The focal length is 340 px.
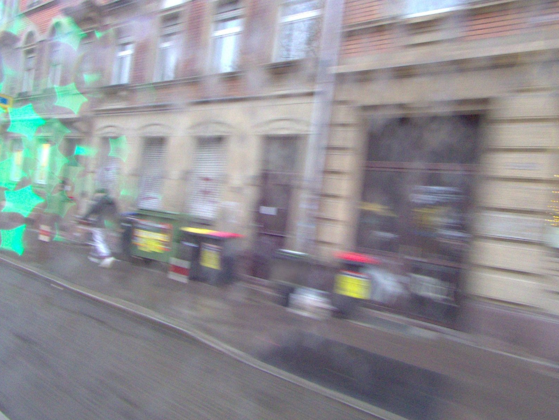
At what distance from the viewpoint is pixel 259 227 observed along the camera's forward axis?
297 inches

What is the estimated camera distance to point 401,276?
6.22 m

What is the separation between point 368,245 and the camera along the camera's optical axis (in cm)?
654

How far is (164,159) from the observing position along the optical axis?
9.29 metres

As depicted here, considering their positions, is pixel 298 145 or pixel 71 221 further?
pixel 71 221

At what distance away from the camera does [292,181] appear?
285 inches

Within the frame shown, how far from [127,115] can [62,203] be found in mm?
4201

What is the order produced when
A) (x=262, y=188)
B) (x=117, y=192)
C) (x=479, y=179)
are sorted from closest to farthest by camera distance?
(x=479, y=179) < (x=262, y=188) < (x=117, y=192)

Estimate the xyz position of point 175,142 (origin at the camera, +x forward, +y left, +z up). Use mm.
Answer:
(8863, 2669, 1648)

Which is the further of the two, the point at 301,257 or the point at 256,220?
the point at 256,220

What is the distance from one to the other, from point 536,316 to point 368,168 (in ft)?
11.3

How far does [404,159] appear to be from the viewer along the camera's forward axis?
20.8ft

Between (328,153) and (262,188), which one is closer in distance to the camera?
(328,153)

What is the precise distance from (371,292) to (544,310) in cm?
256

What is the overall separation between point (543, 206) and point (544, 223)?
23 cm

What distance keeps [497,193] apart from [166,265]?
20.7ft

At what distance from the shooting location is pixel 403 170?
250 inches

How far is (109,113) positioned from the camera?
409 inches

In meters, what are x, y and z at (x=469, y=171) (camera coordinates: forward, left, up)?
(5.80, -3.17, 0.62)

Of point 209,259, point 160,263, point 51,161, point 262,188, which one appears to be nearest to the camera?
point 209,259

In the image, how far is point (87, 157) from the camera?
10861 mm

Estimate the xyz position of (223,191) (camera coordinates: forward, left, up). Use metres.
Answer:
(7.90, 1.29, 0.40)

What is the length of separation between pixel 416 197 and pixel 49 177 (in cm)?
1178
